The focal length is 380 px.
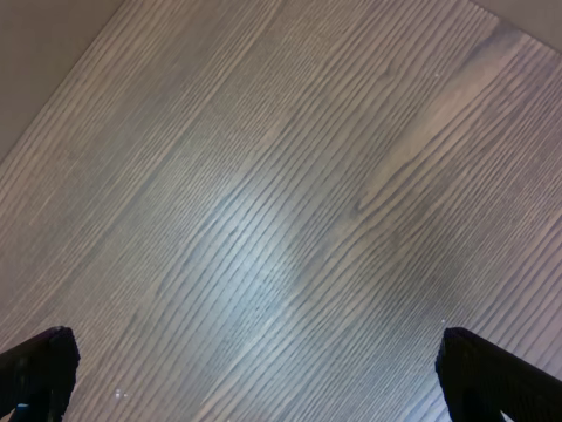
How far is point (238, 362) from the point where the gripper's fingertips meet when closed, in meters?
0.34

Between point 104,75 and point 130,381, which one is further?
point 104,75

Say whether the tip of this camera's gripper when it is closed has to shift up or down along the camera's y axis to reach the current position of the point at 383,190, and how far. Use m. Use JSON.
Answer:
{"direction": "up", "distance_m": 0.056}

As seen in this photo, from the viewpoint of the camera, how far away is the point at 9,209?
17.21 inches

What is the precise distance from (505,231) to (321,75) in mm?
253

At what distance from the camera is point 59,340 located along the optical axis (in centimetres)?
8.5

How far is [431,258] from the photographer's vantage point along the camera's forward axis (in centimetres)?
40.5

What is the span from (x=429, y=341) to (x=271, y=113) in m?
0.29

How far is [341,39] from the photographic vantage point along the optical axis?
0.43m

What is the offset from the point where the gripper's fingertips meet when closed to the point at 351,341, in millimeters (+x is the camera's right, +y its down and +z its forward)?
(81, 101, 308)

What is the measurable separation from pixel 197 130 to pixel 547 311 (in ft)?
1.34

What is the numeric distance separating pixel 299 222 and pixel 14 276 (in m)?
0.34

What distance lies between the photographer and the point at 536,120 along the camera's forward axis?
16.19 inches

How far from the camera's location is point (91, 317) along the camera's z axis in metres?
0.42

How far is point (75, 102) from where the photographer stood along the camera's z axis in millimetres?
443

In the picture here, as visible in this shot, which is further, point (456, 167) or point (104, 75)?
point (104, 75)

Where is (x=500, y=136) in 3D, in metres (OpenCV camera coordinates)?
(0.228, -0.078, 0.412)

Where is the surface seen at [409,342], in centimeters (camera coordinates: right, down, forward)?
(13.0, 13.5, 39.9)

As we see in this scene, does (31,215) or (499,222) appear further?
(31,215)

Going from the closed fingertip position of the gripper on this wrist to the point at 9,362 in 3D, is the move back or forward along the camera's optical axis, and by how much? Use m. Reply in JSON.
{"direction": "back", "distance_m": 0.026}

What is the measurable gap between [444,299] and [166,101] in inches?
14.71

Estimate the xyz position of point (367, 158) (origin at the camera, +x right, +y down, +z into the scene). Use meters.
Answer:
(0.092, -0.056, 0.418)

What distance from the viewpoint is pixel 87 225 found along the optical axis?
43.0 cm

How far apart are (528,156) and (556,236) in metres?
0.09

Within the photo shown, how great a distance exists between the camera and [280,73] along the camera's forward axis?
1.416 feet
